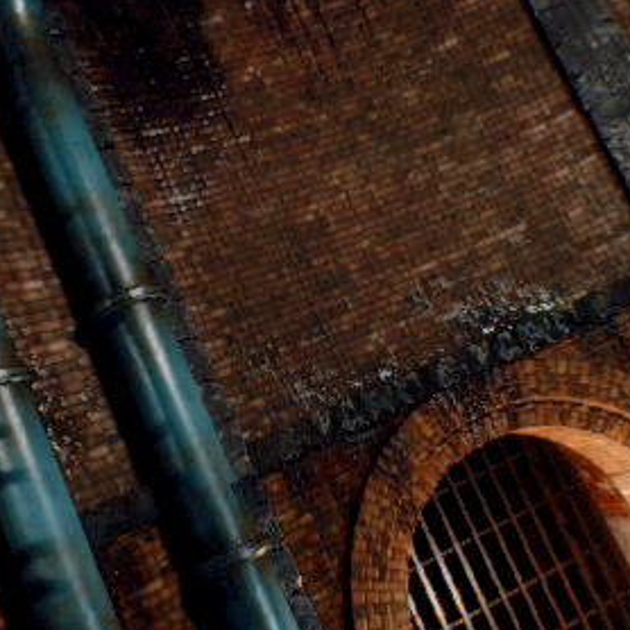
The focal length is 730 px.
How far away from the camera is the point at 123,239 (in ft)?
19.1

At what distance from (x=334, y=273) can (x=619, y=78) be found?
3.66m

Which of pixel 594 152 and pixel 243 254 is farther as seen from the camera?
pixel 594 152

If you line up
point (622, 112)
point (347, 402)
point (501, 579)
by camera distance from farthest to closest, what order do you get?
point (501, 579), point (622, 112), point (347, 402)

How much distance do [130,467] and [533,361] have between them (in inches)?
162

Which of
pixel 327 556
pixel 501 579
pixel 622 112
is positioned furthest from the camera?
pixel 501 579

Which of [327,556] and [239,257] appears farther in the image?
[239,257]

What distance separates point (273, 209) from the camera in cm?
733

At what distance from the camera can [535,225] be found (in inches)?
308

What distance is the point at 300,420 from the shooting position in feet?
21.7

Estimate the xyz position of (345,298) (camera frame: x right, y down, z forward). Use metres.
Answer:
(0.30, -0.16, 7.30)

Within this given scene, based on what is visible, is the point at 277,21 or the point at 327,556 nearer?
the point at 327,556

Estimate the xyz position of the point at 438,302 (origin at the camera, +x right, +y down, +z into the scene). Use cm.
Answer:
(127, -12, 754)

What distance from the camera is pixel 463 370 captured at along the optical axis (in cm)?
730

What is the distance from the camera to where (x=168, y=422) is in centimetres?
549

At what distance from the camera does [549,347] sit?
758cm

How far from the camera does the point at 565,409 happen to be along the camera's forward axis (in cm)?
748

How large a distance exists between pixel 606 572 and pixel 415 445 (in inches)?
191

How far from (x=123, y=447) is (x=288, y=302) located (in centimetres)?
218

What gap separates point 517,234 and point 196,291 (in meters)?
3.50

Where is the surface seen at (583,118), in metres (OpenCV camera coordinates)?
(2.89, -2.11, 7.96)

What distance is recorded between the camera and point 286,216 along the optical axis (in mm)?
7359

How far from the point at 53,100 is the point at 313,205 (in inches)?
107
